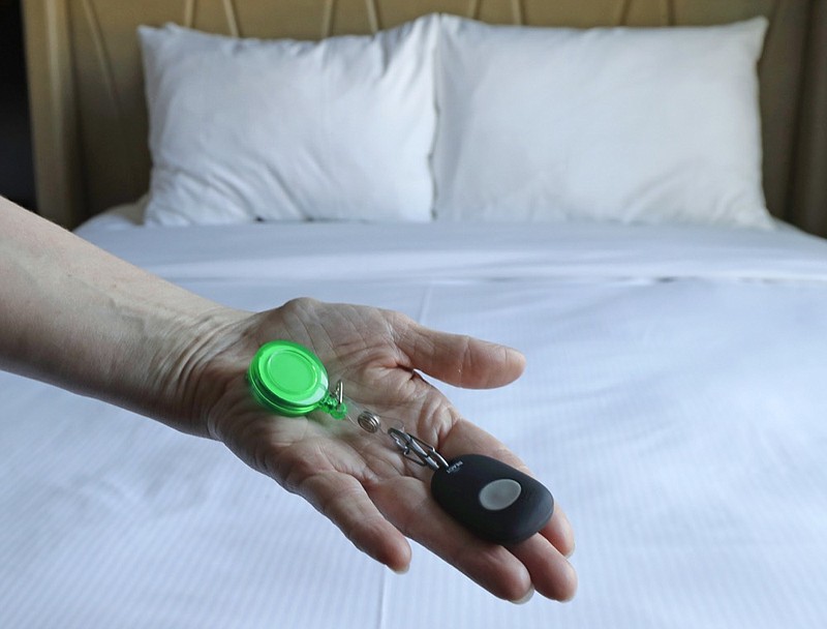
How far is the metal clip at (418, 450) from me, looking through this camera?
A: 24.2 inches
B: 15.3 inches
-> A
Say which is more distant from the camera: pixel (214, 463) or pixel (320, 486).
A: pixel (320, 486)
B: pixel (214, 463)
-> B
Work out how far the metal clip at (418, 450) is from the black panic button fob at (492, 499).
A: 4.2 inches
B: 2.6 inches
C: 6.8 inches
D: 1.6 inches
-> B
Camera distance of the black panic button fob?
A: 21.9 inches
B: 91.4 inches
C: 35.3 inches
D: 56.8 inches
-> A
Pixel (738, 386) is how far from the camera?
A: 30.3 inches
B: 18.0 inches
C: 10.7 inches
-> A
I'm wondering how far pixel (320, 486) is from pixel (754, 507).
A: 21.1 inches
B: 8.2 inches
C: 13.2 inches
-> B
Please report the distance between the lens and pixel (754, 507).
A: 57.1 inches
B: 25.2 inches
C: 38.0 inches
-> B
